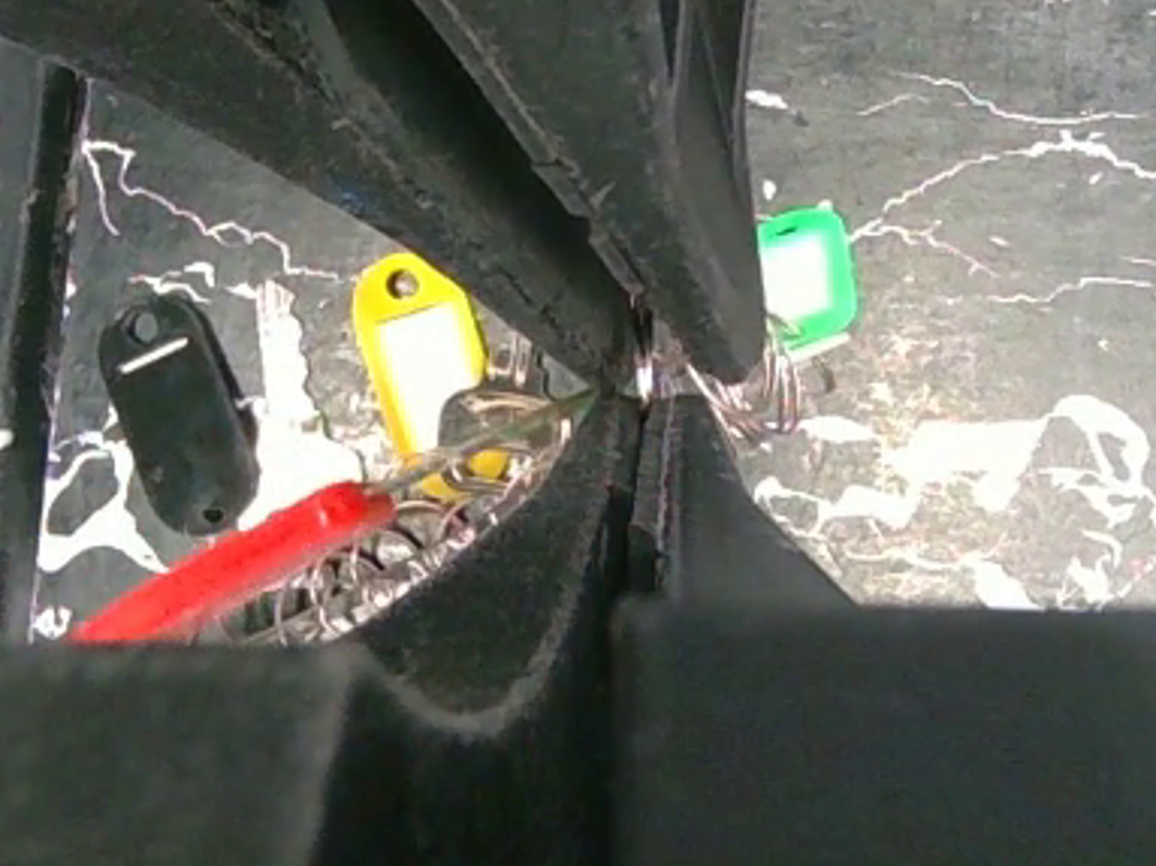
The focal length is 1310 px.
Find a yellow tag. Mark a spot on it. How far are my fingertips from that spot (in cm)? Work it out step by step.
Where the fingertips would meet: pixel (645, 422), depth ≈ 14.9 cm
Yellow tag: pixel (424, 351), depth ≈ 25.3 cm
Ahead = object depth - fingertip depth = 25.3 - 14.9 = 10.4 cm
Right of the fingertips ≈ -4.8 cm
Down from the fingertips ≈ -0.1 cm
Straight-line distance = sqrt(ahead^2 + right^2 + down^2) = sqrt(10.4^2 + (-4.8)^2 + (-0.1)^2) = 11.5 cm
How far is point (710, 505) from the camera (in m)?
0.105
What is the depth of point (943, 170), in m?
0.261
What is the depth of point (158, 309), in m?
0.256
